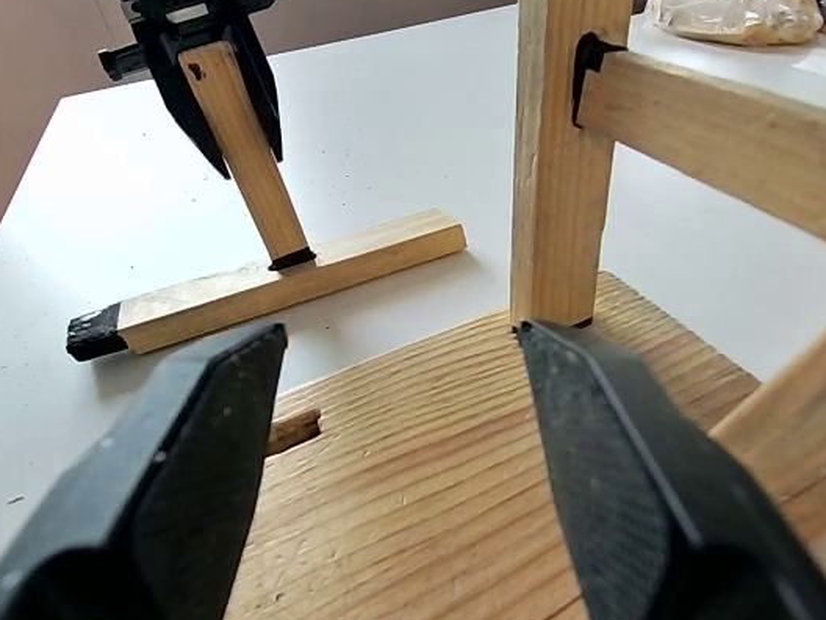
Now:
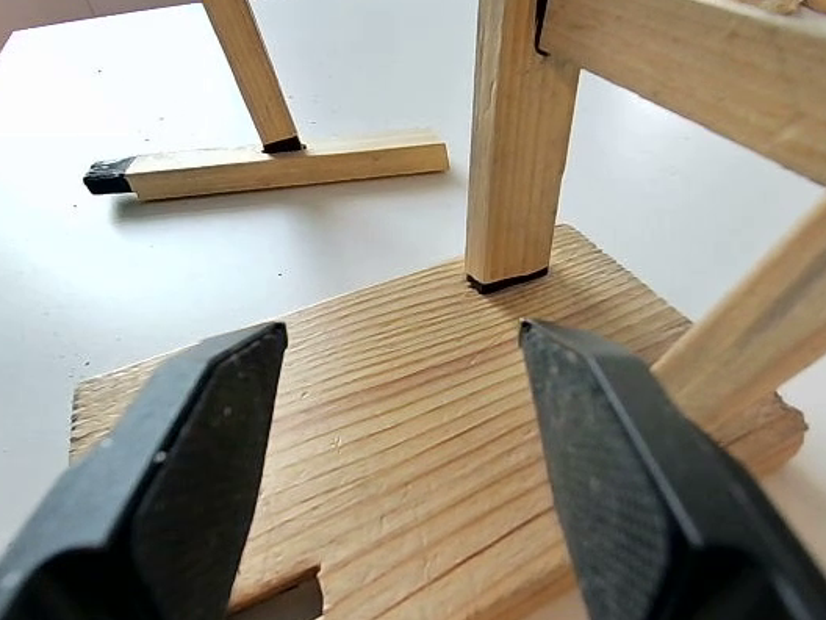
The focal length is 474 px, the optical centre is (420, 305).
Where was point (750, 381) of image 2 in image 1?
[818, 445]
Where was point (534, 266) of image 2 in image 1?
[579, 317]
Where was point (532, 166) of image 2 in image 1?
[574, 227]
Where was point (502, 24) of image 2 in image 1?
[544, 105]
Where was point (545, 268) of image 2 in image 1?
[589, 318]
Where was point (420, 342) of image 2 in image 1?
[473, 397]
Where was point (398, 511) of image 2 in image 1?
[468, 572]
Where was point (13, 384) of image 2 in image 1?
[87, 447]
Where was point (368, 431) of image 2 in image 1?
[431, 490]
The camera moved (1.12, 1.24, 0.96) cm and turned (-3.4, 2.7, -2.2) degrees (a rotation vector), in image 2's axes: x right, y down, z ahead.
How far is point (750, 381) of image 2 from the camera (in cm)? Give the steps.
Same point in image 1: (818, 445)
Lens distortion: small
Corrected for the turn = (818, 445) rotated by (3.4, -2.7, 2.2) degrees = (771, 424)
Parallax in y = 424 - 381 = 43 px
Pixels from centre = 424 - 305 = 119 px
Depth = (focal length * move down - pixels from centre * move ahead) / parallax = (474 * 1.24 - 119 * 0.96) / 43 = (587.76 - 114.24) / 43 = 473.52 / 43 = 11.0 cm
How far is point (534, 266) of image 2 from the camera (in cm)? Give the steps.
Same point in image 1: (579, 317)
Lens distortion: small
Corrected for the turn = (579, 317) rotated by (3.4, -2.7, 2.2) degrees = (554, 294)
Parallax in y = 294 - 266 = 28 px
Pixels from centre = 294 - 305 = -11 px
Depth = (focal length * move down - pixels from centre * move ahead) / parallax = (474 * 1.24 - (-11) * 0.96) / 28 = (587.76 - (-10.56)) / 28 = 598.32 / 28 = 21.4 cm
